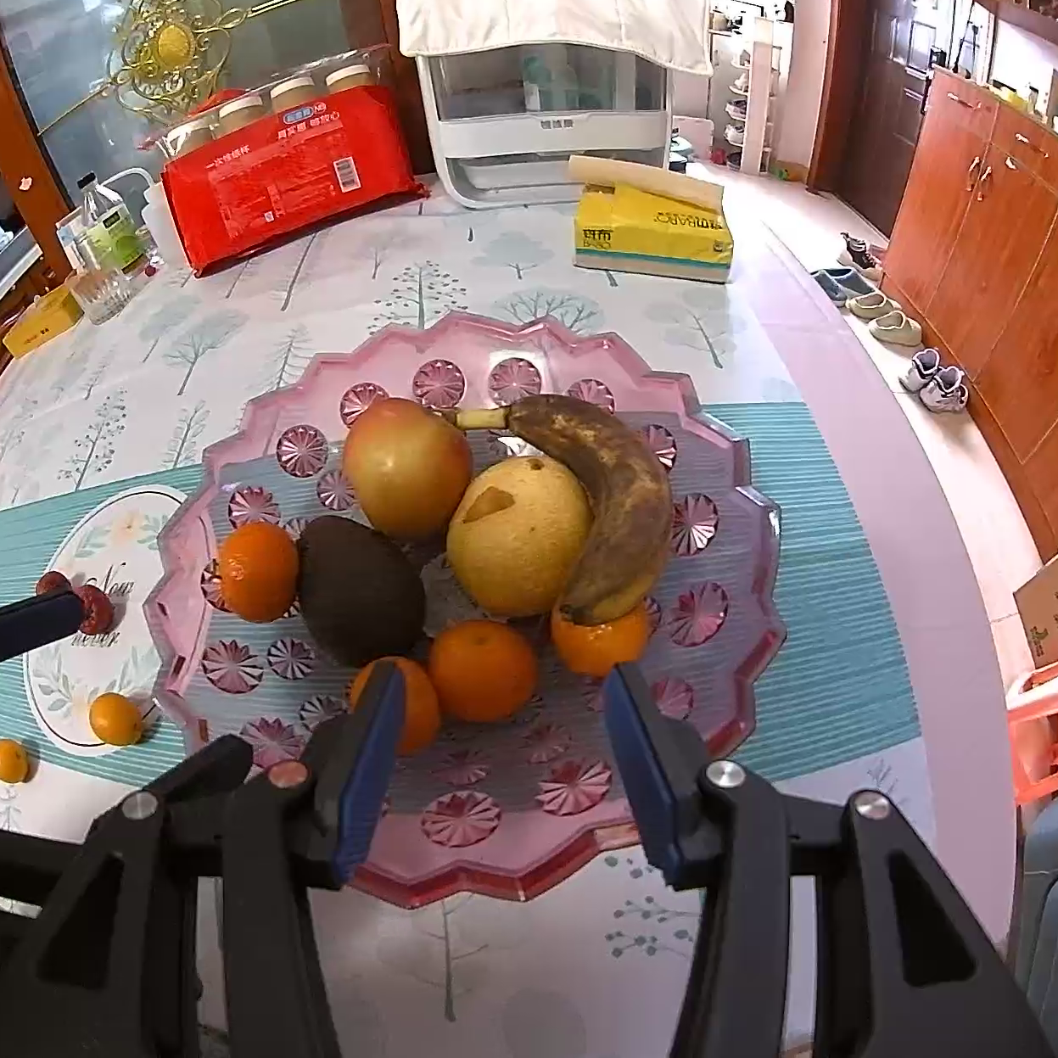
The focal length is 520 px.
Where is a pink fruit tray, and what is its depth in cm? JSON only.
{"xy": [500, 810], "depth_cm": 16.7}
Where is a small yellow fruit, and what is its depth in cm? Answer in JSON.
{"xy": [118, 723], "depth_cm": 21.2}
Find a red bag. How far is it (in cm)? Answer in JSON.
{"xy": [330, 155], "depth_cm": 43.9}
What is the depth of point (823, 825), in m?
0.064
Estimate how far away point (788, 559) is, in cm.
24.9
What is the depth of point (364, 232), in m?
0.485
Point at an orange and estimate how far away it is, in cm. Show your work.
Location: (481, 665)
Endpoints: (428, 670), (536, 670)
Size in the image = 536 - 428 = 108 px
Actual size: about 4.2 cm
Distance from the camera = focal length * actual size / size in the image = 520 * 4.2 / 108 = 20.2 cm
